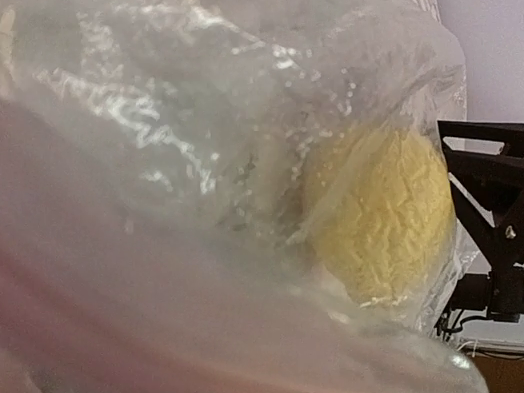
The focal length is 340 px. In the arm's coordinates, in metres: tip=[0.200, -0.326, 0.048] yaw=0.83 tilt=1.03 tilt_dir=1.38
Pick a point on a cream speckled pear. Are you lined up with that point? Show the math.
Cream speckled pear: at (378, 207)
Going straight down, the gripper lands at: (211, 330)
Gap right in the image ~ 0.059 m
Gap up in the image ~ 0.044 m
Image right, in the arm's axes = (cos(yaw), sin(yaw)) = (cos(0.83), sin(0.83)) = (0.675, 0.738)
Image up, in the arm's axes = (-sin(yaw), cos(yaw)) = (-0.738, 0.675)
Move = gap right * image right + gap up * image up = 0.059 * (0.675, 0.738) + 0.044 * (-0.738, 0.675) = (0.007, 0.073) m
New position = tip + move = (0.200, -0.326) + (0.007, 0.073) = (0.207, -0.253) m
Distance to move = sqrt(0.007**2 + 0.073**2) = 0.073 m
Lined up (within 0.02 m)? 0.073 >= 0.02, so no
